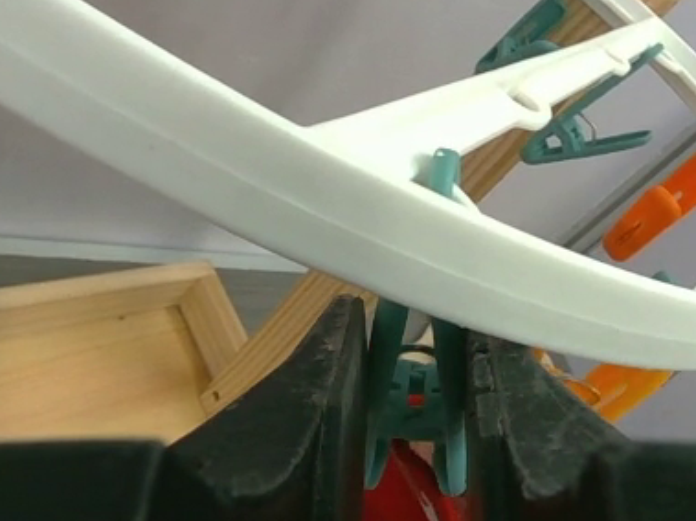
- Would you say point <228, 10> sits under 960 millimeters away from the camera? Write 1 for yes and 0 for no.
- 1
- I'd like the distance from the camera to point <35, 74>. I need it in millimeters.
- The depth is 89 millimeters.
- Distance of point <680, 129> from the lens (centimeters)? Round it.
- 83 centimeters.
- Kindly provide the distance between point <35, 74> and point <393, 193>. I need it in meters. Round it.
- They're about 0.04 meters apart.
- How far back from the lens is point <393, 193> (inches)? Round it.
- Roughly 4 inches from the viewpoint.
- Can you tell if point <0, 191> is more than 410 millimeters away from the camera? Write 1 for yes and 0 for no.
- 1
